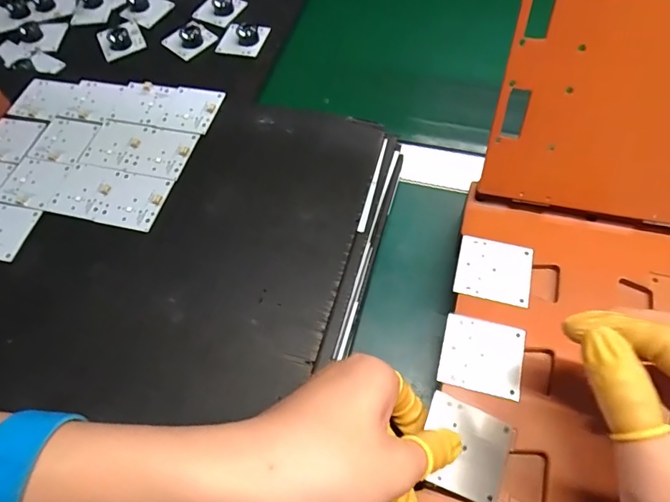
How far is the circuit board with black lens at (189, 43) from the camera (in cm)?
47.8
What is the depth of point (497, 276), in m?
0.300
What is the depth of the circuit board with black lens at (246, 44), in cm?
47.3
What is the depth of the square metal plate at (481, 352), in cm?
27.7
